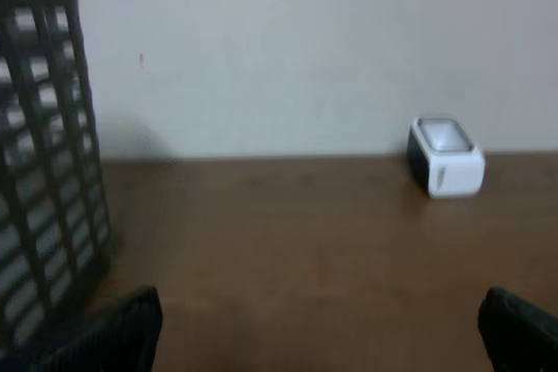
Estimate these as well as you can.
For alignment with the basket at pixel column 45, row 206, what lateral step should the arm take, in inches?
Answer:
Left 7.5 in
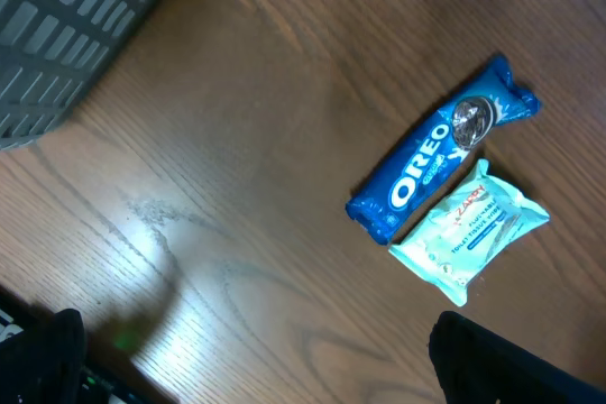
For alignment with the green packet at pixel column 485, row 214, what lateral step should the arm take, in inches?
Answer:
Right 8.1 in
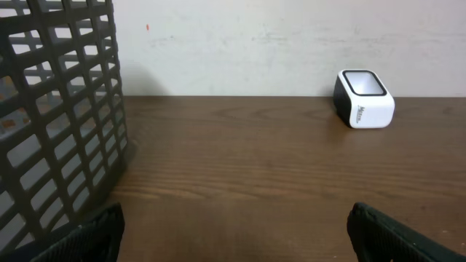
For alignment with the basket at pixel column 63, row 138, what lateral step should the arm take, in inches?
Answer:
Left 5.9 in
